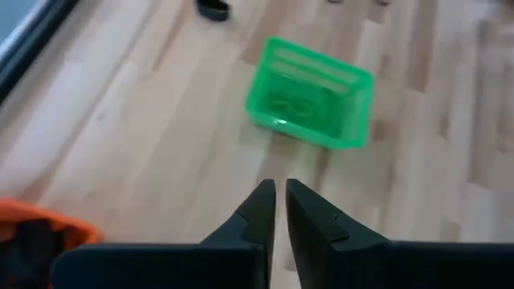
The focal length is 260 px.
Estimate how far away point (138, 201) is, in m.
0.306
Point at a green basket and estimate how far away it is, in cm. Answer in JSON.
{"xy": [311, 93], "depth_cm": 38.1}
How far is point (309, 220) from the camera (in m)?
0.071
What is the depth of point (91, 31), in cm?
35.3
